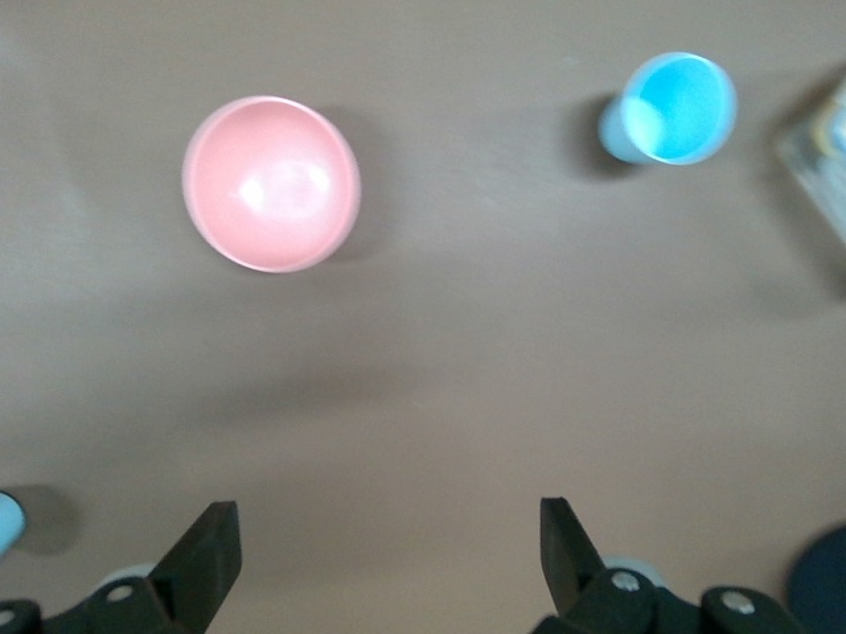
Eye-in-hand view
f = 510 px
Quick one: depth of the blue cup seen at (674, 112) in meters? Leave out the unit.
0.425
By how much, and which way, is the blue cup seen at (674, 112) off to the side of the gripper in meters? Leave out the unit. Count right as positive.
0.222
